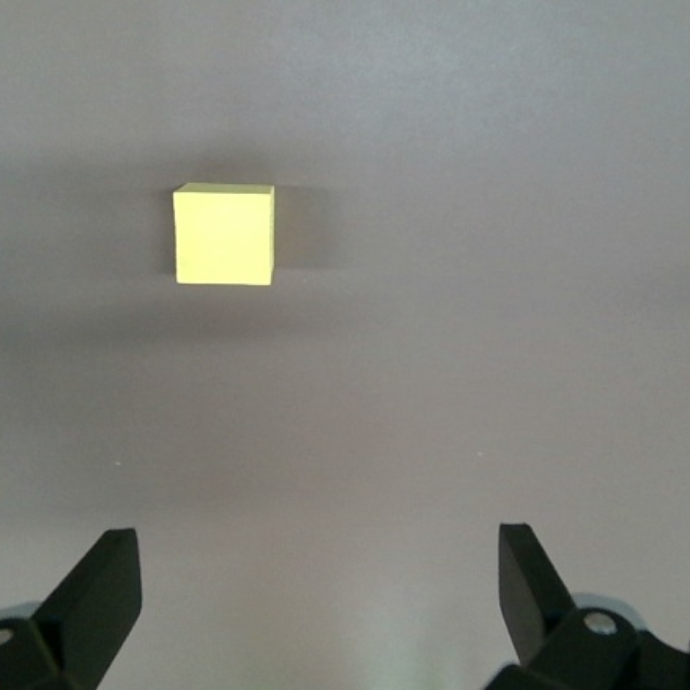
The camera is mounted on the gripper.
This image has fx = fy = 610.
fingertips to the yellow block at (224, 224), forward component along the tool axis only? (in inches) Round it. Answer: Looks like 9 in.
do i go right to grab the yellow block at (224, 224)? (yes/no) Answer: no
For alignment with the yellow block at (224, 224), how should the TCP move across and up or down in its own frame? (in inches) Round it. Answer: Shift 3 in left and 4 in up.
